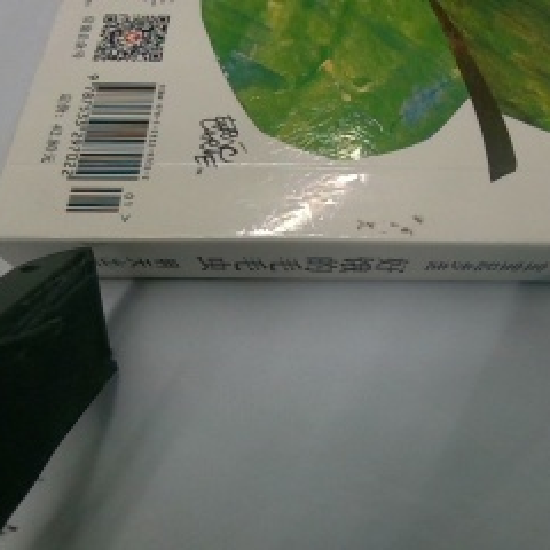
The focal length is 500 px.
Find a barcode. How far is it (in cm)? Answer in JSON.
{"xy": [118, 124], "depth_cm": 8.6}
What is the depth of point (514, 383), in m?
0.093
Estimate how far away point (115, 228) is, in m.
0.082
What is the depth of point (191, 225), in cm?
8.0
